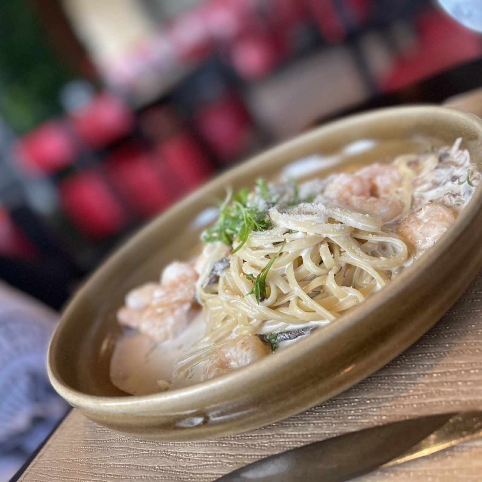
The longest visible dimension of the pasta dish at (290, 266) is 6.9 inches.
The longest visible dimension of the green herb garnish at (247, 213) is 2.0 inches.
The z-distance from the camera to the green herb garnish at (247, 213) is 12.0 inches.
